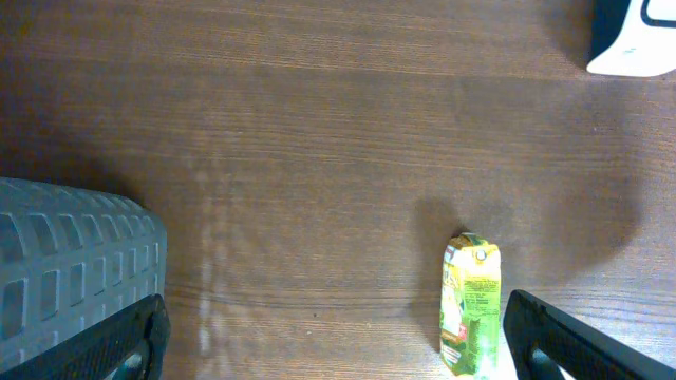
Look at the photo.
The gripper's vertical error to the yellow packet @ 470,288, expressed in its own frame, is 15.4 cm down.
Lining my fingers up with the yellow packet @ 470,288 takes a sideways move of 12.4 cm to the right.
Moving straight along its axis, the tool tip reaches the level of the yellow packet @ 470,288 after 18.0 cm.
